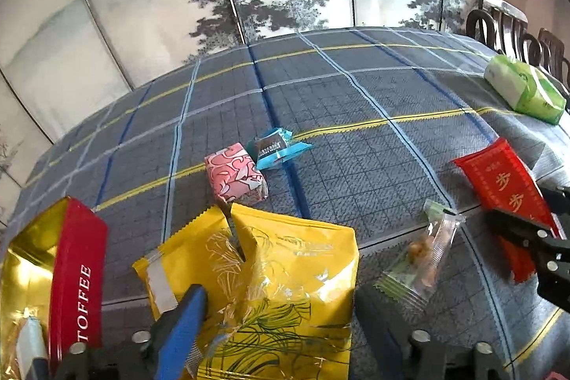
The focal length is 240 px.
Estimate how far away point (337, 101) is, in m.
0.216
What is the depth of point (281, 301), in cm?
9.8
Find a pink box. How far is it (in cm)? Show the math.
Pixel: (235, 179)
Edges: (212, 188), (255, 168)
Span in the image = √((255 - 212)² + (188 - 168)²) = 47 px
True span ≈ 3.1 cm
Distance from the camera = focal length × true span / span in the image = 240 × 3.1 / 47 = 15.8 cm
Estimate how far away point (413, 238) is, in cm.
13.3
